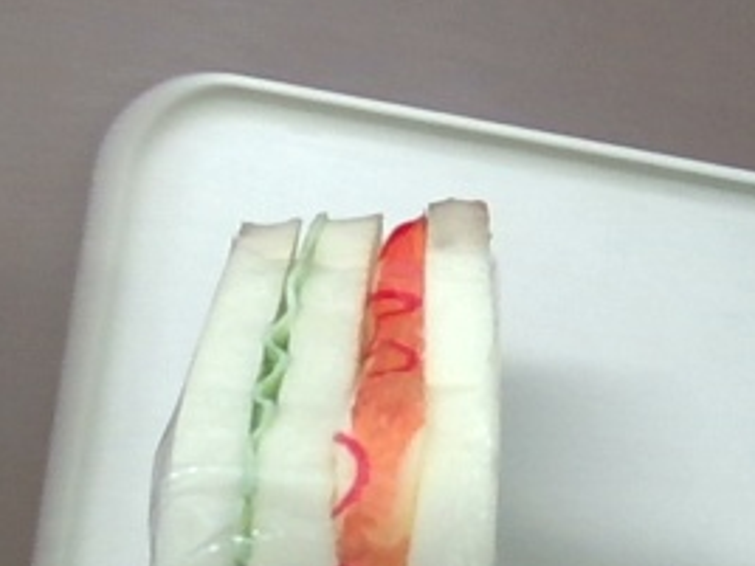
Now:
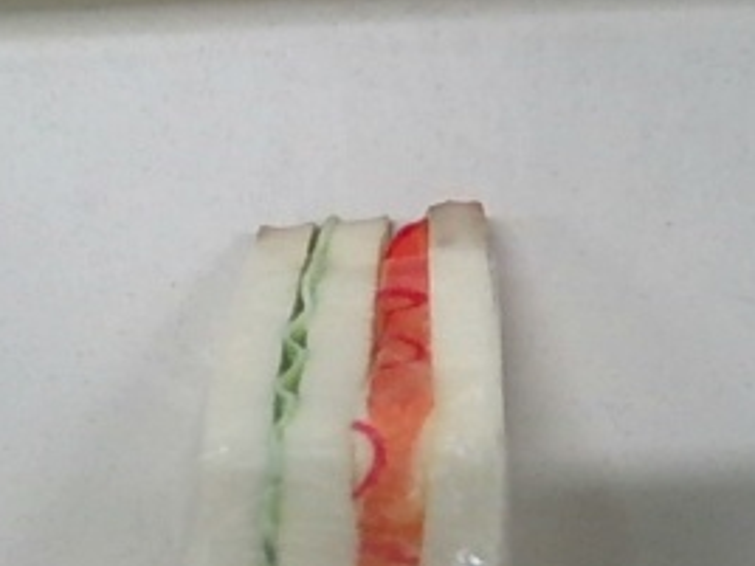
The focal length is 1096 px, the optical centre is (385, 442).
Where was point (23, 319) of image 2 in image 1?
hidden
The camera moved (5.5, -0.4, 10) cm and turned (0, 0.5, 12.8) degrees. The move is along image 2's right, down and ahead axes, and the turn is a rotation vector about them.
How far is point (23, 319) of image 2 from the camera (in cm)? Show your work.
In image 1: hidden, so can't triangulate
Estimated depth: about 22.6 cm
